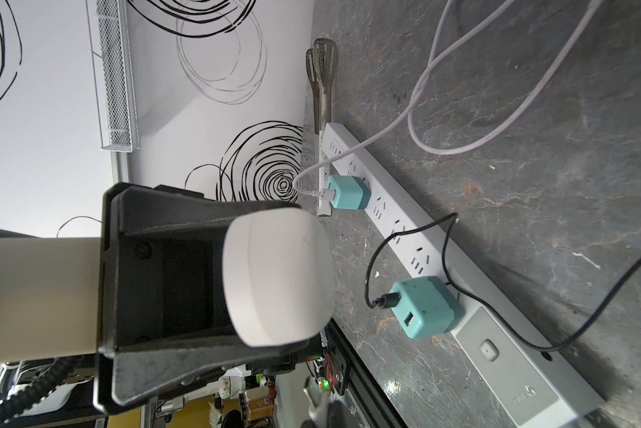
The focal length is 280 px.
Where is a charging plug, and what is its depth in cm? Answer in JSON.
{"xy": [426, 310], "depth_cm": 24.2}
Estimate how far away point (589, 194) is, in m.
0.199
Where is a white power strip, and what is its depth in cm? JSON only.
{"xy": [544, 394], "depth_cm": 18.6}
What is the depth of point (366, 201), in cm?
38.5
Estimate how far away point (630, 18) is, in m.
0.177
